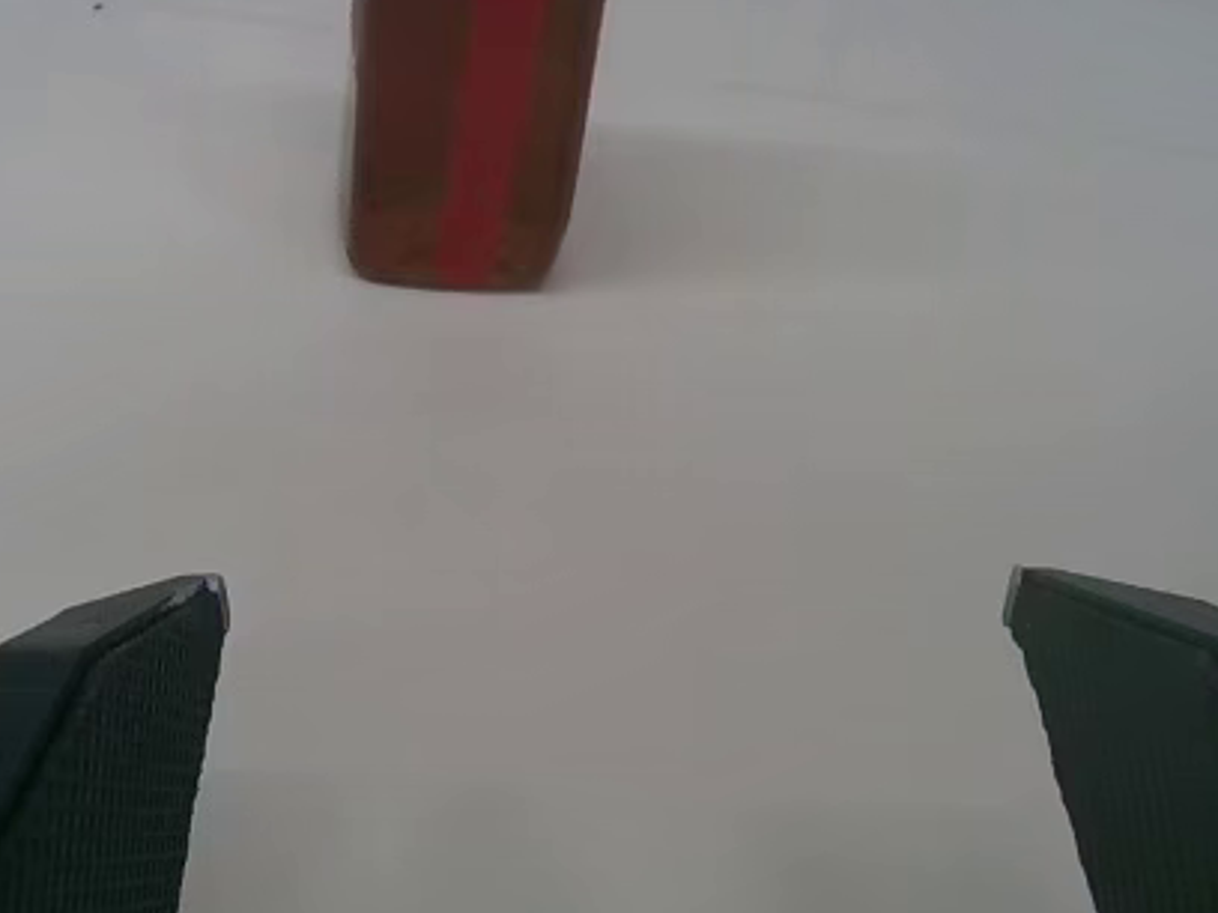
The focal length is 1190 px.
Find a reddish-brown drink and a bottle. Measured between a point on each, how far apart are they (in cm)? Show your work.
Reddish-brown drink: pixel (422, 129), depth ≈ 20.8 cm
Bottle: pixel (482, 31), depth ≈ 19.9 cm
Gap in the image plane ≈ 1.8 cm
Depth gap = 20.8 - 19.9 = 0.9 cm
Distance = √(gap in the image plane² + depth gap²) = √(1.8² + 0.9²) = 2.0 cm
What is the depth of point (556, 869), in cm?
12.6
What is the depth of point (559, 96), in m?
0.207
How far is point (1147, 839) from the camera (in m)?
0.082
